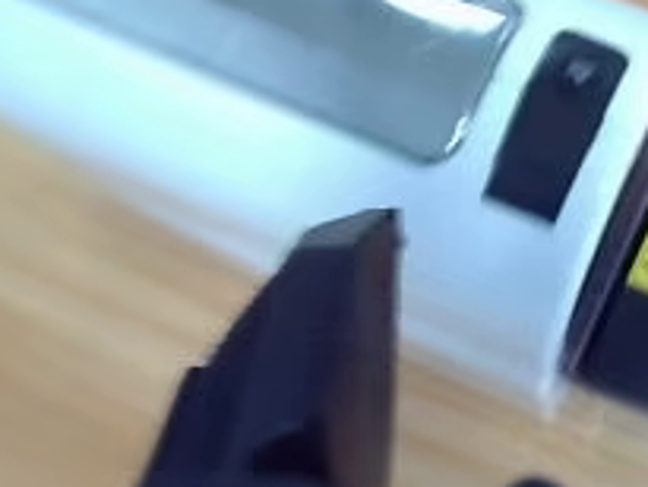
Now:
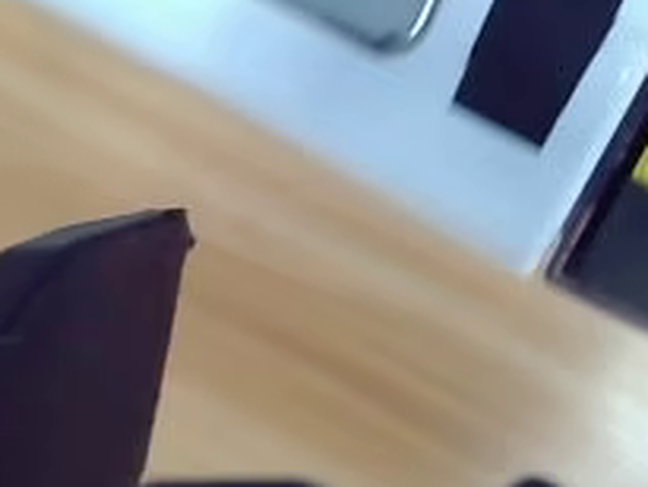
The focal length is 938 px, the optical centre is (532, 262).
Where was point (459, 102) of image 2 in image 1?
[489, 194]
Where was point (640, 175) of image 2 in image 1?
[634, 279]
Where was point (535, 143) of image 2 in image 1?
[549, 220]
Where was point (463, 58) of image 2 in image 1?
[491, 159]
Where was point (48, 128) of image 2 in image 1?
[97, 356]
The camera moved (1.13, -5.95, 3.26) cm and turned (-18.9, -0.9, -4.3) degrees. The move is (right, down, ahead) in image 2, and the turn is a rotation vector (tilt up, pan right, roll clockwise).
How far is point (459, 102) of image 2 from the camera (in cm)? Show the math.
In image 1: (489, 194)
Lens distortion: small
Corrected for the turn = (489, 194) rotated by (18.9, 0.9, 4.3) degrees = (519, -139)
Parallax in y = -139 - 102 = -241 px
Pixels from centre = -139 - 262 = -401 px
Depth = (focal length × move down - pixels from centre × move ahead) / parallax = (938 × (-5.95) - (-401) × 3.26) / (-241) = (-5581.1 - (-1307.26)) / (-241) = -4273.84 / (-241) = 17.7 cm
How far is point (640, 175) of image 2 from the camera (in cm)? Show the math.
In image 1: (634, 279)
Lens distortion: small
Corrected for the turn = (634, 279) rotated by (18.9, 0.9, 4.3) degrees = (665, -31)
Parallax in y = -31 - 175 = -206 px
Pixels from centre = -31 - 262 = -293 px
Depth = (focal length × move down - pixels from centre × move ahead) / parallax = (938 × (-5.95) - (-293) × 3.26) / (-206) = (-5581.1 - (-955.18)) / (-206) = -4625.92 / (-206) = 22.5 cm
